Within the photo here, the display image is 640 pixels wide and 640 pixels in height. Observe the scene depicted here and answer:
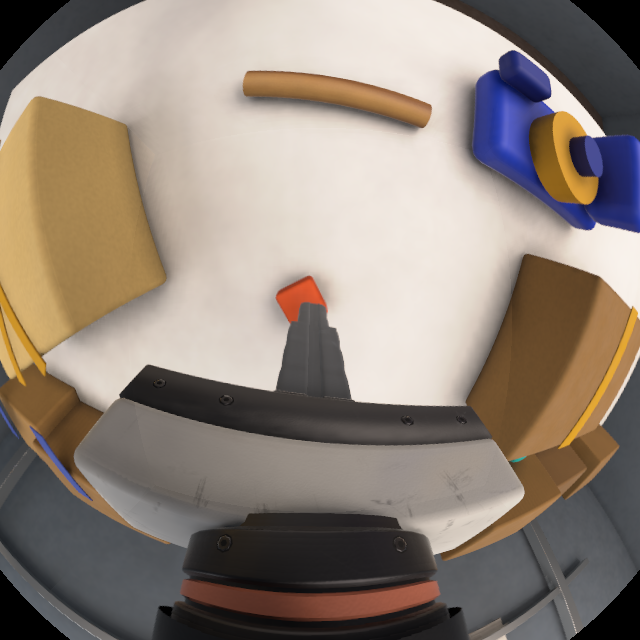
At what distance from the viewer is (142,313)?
256mm

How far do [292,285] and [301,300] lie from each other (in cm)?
1.8

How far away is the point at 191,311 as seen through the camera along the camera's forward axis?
257 millimetres

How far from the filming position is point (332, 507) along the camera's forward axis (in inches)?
1.65

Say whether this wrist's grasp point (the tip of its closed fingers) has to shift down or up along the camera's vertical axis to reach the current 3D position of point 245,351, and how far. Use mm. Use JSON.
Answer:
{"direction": "down", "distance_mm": 40}

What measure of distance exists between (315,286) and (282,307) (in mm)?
38

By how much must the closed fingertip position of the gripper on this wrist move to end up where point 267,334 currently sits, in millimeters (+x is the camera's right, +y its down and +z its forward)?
(-52, 19, 62)

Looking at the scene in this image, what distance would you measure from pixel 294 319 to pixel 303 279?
40 millimetres

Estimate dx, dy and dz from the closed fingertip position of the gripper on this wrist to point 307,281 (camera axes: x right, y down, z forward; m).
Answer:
(-0.004, -0.033, 0.017)

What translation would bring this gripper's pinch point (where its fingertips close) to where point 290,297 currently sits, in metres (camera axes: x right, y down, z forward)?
(-0.021, -0.018, 0.022)

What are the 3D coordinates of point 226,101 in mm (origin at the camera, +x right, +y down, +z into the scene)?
(-98, -229, 170)

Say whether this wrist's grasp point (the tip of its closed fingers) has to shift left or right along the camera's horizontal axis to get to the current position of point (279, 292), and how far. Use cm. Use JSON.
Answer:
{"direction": "left", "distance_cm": 3.2}

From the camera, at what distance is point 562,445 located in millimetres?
213

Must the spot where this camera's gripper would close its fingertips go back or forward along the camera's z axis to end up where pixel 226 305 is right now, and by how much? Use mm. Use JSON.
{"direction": "forward", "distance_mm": 48}

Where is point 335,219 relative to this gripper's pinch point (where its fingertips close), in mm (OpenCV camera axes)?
(22, -95, 17)

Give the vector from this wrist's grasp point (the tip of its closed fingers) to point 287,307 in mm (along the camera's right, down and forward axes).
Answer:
(-24, -9, 25)

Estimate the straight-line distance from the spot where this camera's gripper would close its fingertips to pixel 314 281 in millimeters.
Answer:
48

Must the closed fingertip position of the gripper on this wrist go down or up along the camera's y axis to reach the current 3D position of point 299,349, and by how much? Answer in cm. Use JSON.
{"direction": "down", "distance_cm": 1.9}

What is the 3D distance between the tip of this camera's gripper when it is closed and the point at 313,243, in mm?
77

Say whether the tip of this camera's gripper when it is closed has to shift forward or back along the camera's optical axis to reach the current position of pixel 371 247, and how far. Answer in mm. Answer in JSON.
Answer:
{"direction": "forward", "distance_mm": 28}
